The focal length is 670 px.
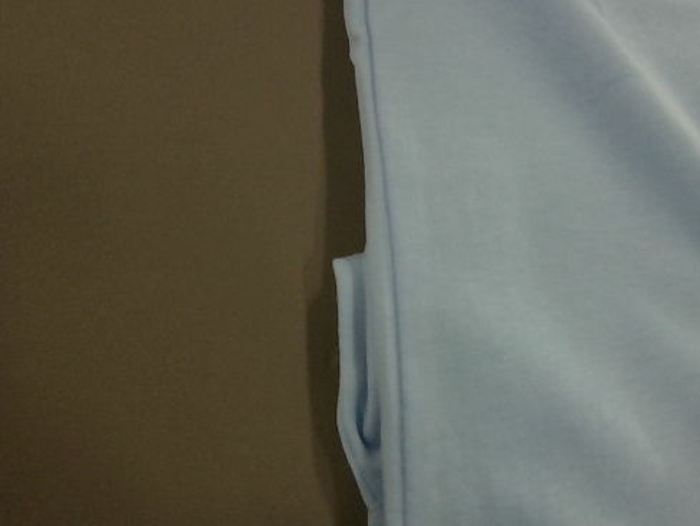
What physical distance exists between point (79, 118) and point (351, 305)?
94 mm

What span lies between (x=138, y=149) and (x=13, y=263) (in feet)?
0.146

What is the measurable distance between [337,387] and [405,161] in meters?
0.068

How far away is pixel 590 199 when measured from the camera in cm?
19.7

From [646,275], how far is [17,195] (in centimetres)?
17.8

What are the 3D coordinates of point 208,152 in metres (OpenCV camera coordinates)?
(-0.040, -0.032, 0.192)

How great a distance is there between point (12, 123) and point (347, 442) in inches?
5.02

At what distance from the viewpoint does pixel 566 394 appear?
178 millimetres

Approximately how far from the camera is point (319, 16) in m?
0.210

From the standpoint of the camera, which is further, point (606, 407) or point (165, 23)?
point (165, 23)

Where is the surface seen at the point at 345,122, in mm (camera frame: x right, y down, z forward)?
(-1, -42, 200)

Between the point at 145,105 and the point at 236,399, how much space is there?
3.50 inches

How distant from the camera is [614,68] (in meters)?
0.209

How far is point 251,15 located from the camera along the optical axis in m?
0.208

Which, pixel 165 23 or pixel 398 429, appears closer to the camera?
pixel 398 429

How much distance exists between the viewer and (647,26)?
0.726ft

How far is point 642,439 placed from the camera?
177 mm

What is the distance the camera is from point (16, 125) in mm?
190

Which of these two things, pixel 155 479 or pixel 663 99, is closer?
pixel 155 479

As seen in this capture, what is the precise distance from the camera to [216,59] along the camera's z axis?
0.662 feet

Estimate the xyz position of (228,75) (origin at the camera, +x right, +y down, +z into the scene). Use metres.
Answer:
(-0.036, -0.056, 0.201)
